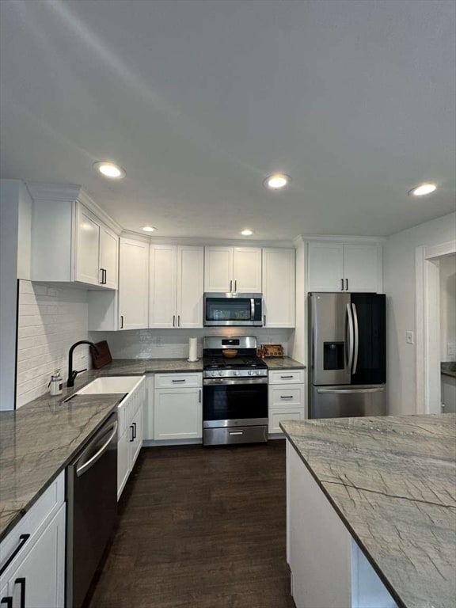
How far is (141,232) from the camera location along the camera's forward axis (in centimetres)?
304

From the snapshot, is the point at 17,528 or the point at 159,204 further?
the point at 159,204

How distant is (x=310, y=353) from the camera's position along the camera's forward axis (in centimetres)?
299

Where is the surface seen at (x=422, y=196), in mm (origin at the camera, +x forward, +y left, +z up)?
(2025, -1511, 834)

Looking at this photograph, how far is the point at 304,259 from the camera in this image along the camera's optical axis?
10.3 ft

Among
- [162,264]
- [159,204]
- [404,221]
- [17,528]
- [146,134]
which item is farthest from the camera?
[162,264]

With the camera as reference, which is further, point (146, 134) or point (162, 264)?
point (162, 264)

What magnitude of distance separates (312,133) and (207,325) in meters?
2.36

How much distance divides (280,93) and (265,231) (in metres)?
1.95

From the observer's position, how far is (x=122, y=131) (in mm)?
1248

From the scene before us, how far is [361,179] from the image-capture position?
5.67ft

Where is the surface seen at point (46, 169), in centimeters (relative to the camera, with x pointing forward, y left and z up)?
(163, 114, 85)

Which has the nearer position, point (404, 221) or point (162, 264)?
point (404, 221)

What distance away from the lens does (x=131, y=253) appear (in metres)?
3.05

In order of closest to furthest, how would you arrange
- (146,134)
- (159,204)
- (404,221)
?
(146,134)
(159,204)
(404,221)

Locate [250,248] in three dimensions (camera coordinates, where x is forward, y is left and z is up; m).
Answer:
(3.38, -0.29, 0.72)

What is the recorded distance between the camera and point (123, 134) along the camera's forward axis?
50.1 inches

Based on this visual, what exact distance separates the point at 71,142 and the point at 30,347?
1.44 m

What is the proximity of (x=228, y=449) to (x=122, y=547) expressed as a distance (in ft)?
4.66

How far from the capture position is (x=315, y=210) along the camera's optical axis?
232 centimetres

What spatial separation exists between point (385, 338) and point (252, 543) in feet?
8.10

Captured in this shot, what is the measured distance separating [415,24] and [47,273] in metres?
2.29

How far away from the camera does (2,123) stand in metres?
1.21
